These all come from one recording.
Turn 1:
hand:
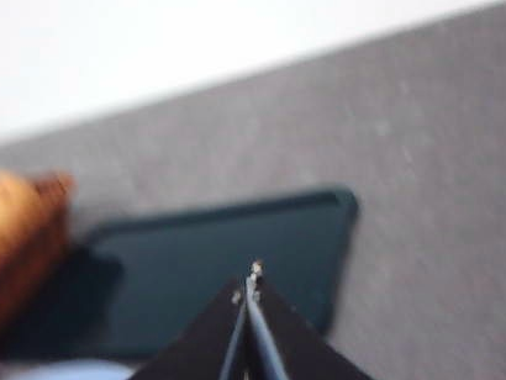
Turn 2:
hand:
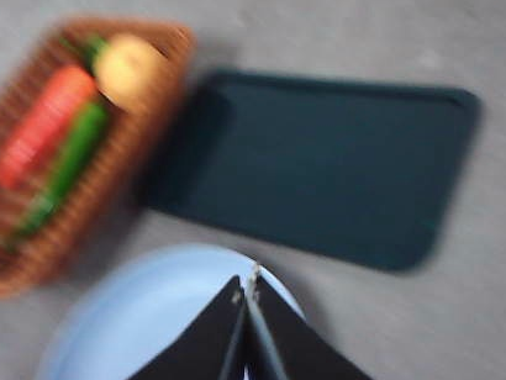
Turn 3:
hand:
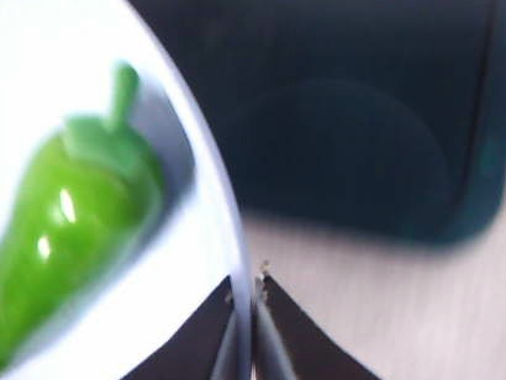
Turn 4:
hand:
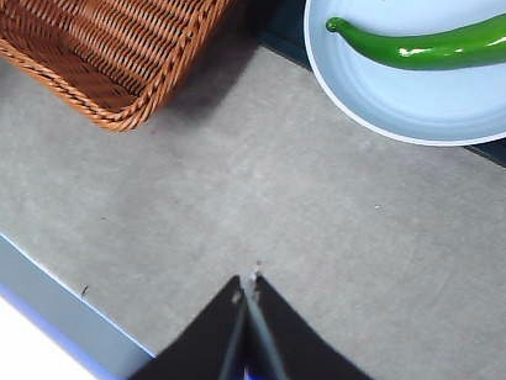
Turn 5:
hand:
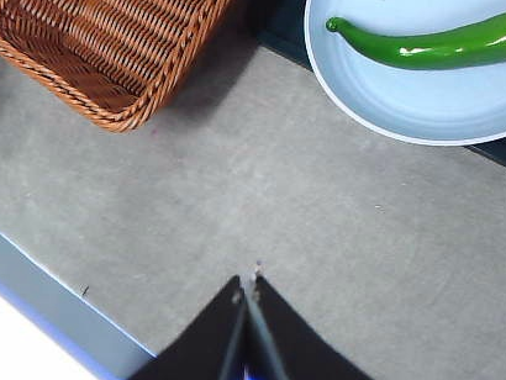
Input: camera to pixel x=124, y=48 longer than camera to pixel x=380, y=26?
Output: yep
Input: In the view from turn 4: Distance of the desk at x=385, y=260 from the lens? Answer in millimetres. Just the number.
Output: 375
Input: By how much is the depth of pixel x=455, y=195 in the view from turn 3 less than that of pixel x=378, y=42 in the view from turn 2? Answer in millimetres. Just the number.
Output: 288
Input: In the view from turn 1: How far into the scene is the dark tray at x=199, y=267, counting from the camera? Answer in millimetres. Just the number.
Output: 423
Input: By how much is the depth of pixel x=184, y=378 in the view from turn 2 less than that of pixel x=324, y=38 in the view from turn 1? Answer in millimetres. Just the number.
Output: 666
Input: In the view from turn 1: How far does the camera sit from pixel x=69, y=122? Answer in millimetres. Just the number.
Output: 926
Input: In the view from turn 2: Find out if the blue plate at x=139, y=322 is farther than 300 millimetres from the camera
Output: yep
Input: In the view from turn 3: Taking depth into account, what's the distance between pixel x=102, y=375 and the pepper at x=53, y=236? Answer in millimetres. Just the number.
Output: 49
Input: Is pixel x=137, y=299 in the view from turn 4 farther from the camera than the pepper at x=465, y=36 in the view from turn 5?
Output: yep
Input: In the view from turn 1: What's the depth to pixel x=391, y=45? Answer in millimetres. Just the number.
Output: 698
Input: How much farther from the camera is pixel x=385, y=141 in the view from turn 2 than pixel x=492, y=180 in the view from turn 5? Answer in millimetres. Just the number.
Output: 76
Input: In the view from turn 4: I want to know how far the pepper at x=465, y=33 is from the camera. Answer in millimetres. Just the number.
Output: 352
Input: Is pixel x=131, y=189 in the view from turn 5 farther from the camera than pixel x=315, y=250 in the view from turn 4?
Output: yep
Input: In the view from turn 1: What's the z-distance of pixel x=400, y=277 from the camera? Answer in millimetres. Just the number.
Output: 339
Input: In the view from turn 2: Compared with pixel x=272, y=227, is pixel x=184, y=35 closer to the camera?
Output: nope
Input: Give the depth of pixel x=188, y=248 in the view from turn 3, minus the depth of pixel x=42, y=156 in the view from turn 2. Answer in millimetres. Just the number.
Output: -404
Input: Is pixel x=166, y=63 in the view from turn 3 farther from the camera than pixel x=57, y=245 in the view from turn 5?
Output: nope
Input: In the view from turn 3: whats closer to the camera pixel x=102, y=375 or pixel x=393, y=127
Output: pixel x=102, y=375
